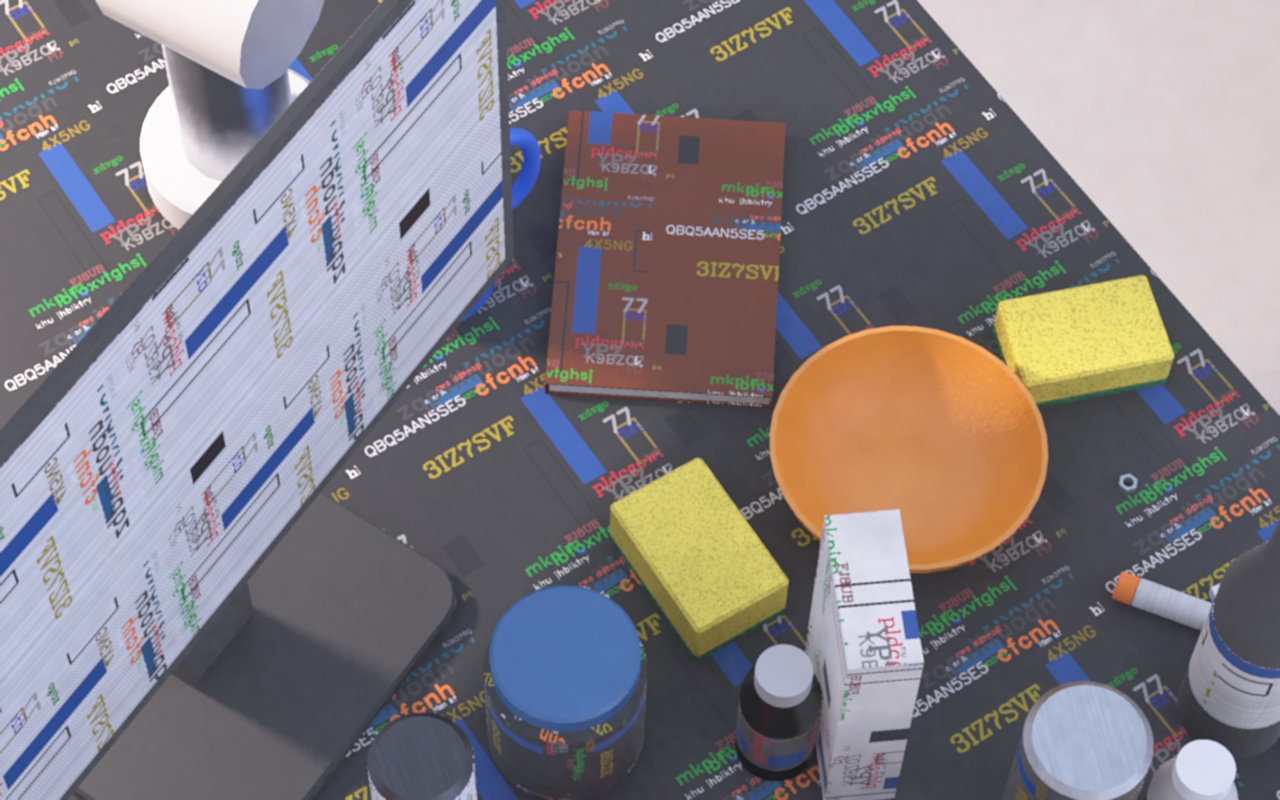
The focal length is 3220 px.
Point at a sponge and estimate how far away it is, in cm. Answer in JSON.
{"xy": [698, 559], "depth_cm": 176.2}
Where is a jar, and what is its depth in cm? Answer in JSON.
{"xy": [565, 693], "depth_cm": 164.9}
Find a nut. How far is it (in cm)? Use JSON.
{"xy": [1130, 480], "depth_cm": 183.3}
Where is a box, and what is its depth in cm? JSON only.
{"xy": [863, 654], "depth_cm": 158.7}
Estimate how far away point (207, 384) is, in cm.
152.8
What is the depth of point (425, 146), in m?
1.613
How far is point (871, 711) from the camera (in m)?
1.631
